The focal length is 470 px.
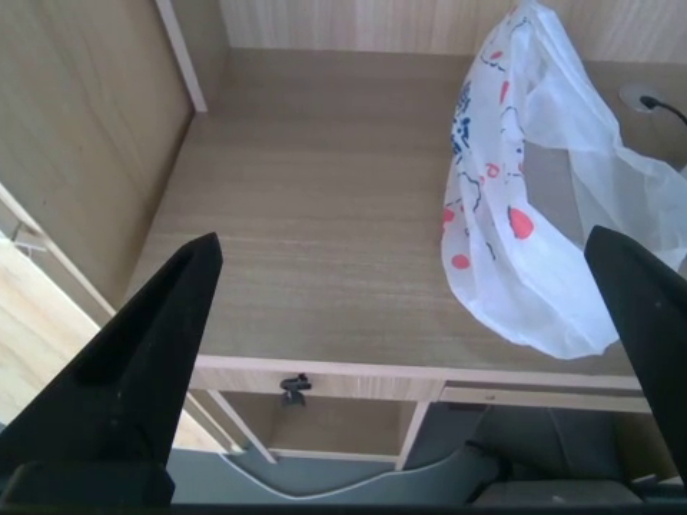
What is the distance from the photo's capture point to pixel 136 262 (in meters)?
0.510

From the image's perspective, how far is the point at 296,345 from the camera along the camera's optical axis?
1.378ft

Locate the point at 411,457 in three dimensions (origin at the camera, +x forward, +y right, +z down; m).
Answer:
(1.021, 0.147, 0.436)

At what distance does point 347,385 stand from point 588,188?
340 mm

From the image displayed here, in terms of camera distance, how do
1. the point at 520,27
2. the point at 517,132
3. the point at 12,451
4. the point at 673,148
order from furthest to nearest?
the point at 673,148 > the point at 520,27 > the point at 517,132 > the point at 12,451

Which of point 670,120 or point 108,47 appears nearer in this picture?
point 108,47

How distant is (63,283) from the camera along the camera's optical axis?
41.6 centimetres

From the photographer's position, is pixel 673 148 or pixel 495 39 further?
pixel 673 148

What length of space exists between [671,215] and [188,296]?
1.575 feet

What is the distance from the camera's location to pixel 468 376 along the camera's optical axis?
1.356 feet

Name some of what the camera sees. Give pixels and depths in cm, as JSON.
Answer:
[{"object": "bag", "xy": [530, 215], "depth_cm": 36.8}]

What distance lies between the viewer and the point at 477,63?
513 mm

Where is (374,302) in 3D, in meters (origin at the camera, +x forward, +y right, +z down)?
(0.445, 0.028, 0.043)

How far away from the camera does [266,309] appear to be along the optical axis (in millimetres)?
441

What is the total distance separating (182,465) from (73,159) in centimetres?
83.5

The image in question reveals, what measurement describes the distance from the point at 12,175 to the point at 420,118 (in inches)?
17.05

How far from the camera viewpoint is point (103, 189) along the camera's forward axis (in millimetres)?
447

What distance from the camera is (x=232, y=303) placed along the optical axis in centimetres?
44.6
